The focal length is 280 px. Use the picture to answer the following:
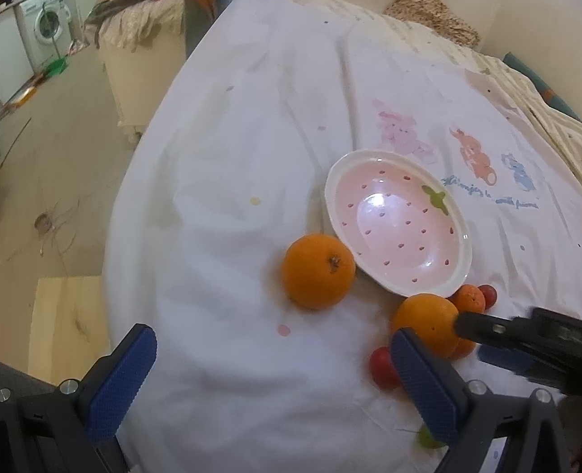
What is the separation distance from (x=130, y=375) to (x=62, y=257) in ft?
2.962

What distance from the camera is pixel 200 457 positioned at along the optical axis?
14.2 centimetres

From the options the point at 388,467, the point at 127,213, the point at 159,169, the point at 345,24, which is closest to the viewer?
the point at 388,467

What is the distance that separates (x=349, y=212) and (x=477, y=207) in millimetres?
230

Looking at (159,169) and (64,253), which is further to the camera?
(64,253)

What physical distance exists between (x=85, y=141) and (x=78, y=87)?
0.733 metres

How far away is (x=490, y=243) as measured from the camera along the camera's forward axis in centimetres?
32.2

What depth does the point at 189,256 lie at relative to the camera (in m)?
0.214

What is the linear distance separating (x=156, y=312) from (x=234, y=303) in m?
0.061

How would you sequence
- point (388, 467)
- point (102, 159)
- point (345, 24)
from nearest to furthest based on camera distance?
point (388, 467) < point (345, 24) < point (102, 159)

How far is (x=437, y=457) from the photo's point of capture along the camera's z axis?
16.0 centimetres

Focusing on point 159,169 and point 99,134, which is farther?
point 99,134

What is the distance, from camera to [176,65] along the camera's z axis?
65.3cm

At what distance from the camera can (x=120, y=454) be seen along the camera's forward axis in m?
0.129

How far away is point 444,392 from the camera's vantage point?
63 millimetres

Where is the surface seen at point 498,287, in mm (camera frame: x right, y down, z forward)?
(275, 63, 285)

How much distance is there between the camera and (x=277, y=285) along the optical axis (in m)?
0.229

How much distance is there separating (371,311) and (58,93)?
2.121 metres

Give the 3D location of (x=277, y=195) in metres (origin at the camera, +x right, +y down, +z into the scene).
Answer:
(-0.013, -0.041, 0.275)

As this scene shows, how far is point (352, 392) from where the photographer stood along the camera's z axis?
0.188 m

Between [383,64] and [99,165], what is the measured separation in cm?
104.6

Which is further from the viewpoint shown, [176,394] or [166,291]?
[166,291]

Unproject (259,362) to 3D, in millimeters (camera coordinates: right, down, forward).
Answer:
(-22, 92, 186)
